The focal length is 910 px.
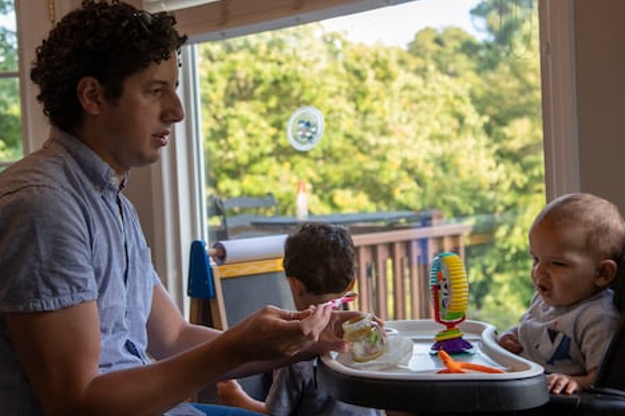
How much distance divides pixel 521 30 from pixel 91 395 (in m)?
1.69

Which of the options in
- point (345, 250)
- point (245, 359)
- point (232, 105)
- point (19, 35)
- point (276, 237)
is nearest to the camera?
point (245, 359)

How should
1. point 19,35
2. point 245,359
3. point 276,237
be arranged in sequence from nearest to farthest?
point 245,359
point 276,237
point 19,35

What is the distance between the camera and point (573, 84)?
2.34m

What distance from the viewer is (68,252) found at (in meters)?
1.37

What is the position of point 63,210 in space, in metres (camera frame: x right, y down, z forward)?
(-0.38, 0.00, 1.39)

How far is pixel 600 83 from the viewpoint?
2325mm

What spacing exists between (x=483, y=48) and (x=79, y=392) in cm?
321

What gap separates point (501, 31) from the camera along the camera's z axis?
8.38ft

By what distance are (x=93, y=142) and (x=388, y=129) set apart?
307cm

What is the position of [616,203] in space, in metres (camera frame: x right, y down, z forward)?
(0.77, -0.01, 2.30)

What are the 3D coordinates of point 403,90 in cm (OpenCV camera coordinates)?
(45, -59, 454)

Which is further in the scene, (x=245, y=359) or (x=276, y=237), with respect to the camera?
(x=276, y=237)

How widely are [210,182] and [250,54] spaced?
102cm

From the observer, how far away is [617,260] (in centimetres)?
175

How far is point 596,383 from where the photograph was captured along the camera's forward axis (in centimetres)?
147

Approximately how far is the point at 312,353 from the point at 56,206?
1.94 ft

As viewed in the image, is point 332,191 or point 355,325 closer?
point 355,325

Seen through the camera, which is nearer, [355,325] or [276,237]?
[355,325]

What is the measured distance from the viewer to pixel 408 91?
4545mm

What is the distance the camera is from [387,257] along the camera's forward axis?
13.1 ft

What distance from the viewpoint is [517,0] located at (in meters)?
2.50

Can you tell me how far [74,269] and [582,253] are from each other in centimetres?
94
